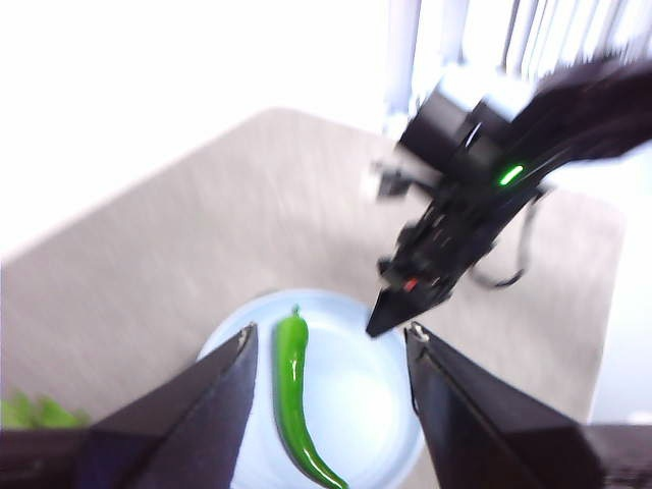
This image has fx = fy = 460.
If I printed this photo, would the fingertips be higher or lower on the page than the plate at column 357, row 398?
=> higher
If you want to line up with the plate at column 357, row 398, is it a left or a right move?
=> right
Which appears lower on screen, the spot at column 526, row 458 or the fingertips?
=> the spot at column 526, row 458
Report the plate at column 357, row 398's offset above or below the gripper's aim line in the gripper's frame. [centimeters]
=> 26.6cm down
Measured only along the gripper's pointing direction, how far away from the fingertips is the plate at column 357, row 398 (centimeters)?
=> approximately 30.5cm
